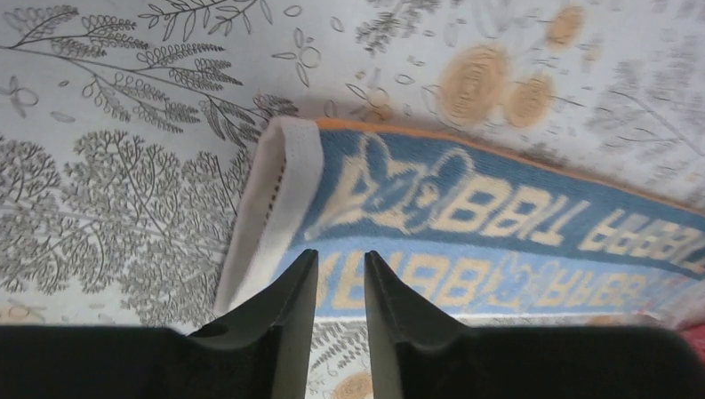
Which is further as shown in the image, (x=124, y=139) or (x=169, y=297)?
(x=169, y=297)

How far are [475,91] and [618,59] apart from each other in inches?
3.81

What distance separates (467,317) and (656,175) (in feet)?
0.611

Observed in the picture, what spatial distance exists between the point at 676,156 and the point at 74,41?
1.253ft

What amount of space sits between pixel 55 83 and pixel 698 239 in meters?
0.511

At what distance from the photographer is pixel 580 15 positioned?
19.2 cm

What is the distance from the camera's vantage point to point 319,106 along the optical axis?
0.164 meters

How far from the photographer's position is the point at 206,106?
14.6 cm

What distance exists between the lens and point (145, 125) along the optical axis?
141mm

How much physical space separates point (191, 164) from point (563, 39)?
18.9 centimetres

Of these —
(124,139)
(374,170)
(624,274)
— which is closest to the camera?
(124,139)

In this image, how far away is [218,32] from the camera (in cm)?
13.5

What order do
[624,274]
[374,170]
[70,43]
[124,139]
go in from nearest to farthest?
[70,43] < [124,139] < [374,170] < [624,274]

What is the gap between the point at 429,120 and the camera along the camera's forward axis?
190 mm

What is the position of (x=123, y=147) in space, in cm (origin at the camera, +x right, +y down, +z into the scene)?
(-8.6, -2.0, 14.2)

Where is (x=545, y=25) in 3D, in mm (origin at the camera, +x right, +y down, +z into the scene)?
(93, -84, 187)

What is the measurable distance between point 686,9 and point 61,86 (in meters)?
0.306

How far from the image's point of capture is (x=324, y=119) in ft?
0.547

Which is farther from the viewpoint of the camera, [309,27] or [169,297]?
[169,297]

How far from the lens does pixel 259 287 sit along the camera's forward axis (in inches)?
7.49

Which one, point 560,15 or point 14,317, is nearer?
point 14,317

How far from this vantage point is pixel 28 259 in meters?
0.150

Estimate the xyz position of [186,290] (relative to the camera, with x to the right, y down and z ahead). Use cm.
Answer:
(-8.3, 4.5, 18.7)
